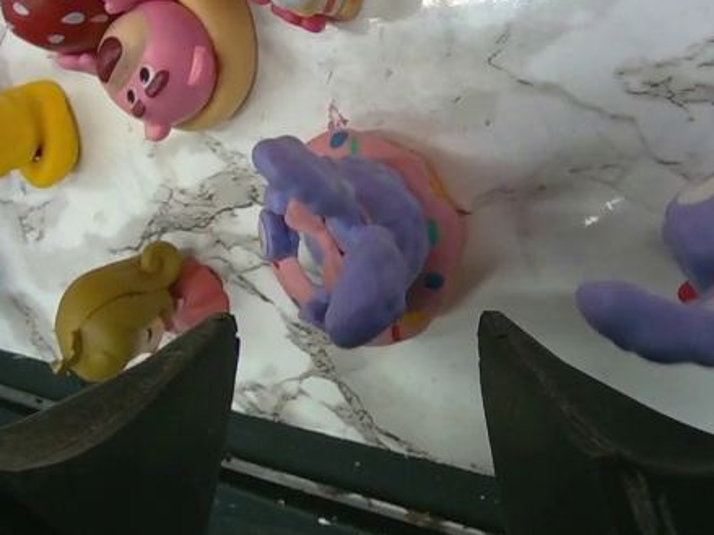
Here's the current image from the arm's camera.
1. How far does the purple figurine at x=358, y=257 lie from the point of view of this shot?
0.110 metres.
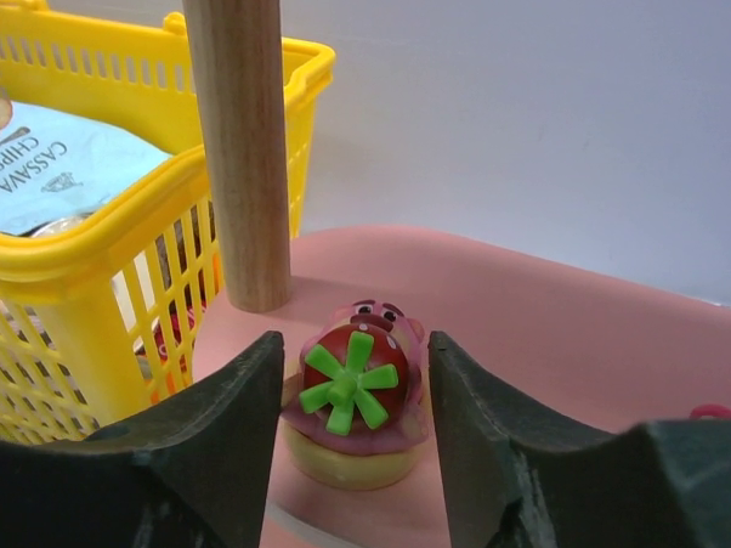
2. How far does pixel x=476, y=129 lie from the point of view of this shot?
0.497 metres.
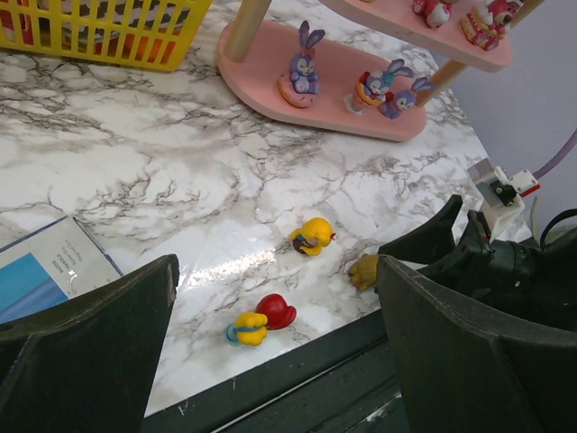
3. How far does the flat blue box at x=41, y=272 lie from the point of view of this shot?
0.279 metres.
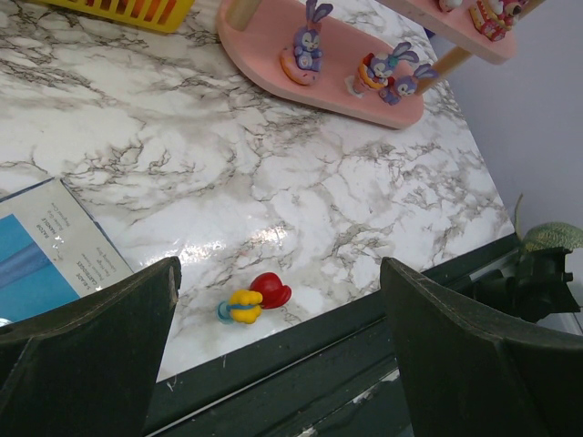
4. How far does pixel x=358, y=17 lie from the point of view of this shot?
0.686 metres.
